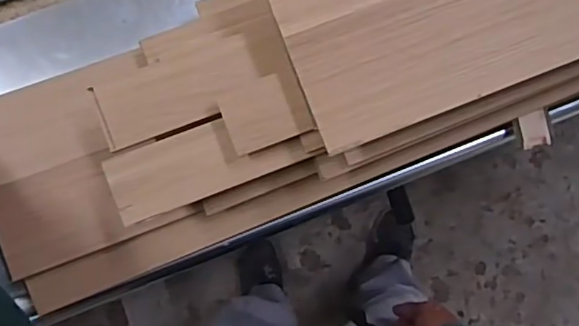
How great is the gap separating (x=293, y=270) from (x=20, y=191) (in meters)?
0.944

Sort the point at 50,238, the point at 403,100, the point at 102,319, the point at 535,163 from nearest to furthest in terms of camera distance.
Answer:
1. the point at 403,100
2. the point at 50,238
3. the point at 102,319
4. the point at 535,163

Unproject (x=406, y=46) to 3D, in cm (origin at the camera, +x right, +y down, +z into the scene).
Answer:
(8.5, -8.5, 41.8)

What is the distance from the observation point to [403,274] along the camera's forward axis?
1.221 metres

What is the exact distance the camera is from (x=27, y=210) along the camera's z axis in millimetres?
500

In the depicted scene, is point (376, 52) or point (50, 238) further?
point (50, 238)

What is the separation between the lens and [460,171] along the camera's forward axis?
1.417 m

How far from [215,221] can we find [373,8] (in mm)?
240

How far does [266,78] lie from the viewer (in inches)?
17.40

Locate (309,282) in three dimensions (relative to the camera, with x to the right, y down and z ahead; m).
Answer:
(0.048, 0.286, 1.365)

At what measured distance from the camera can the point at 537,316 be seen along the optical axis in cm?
141.7

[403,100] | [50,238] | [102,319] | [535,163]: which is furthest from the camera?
[535,163]

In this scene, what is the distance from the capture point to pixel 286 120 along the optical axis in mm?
436

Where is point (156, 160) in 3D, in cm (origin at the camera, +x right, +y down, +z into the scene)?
(-10.5, -0.2, 45.0)

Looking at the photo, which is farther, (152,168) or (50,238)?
(50,238)

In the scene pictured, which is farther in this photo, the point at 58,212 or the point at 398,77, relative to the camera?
the point at 58,212

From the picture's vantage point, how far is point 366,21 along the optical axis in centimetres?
42.0

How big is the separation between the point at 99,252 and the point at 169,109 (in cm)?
15.7

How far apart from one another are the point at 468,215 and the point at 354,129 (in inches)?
43.15

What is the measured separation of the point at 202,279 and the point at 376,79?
104.2 cm

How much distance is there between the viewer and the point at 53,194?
1.657 feet

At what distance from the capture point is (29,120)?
0.502 m

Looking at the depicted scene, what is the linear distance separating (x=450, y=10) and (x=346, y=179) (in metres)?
0.184
